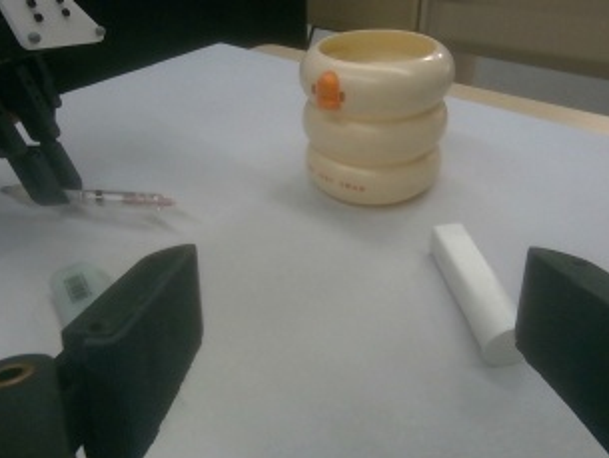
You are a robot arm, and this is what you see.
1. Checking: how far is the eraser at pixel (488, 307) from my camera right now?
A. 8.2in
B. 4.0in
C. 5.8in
A
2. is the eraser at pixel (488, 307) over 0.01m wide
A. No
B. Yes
B
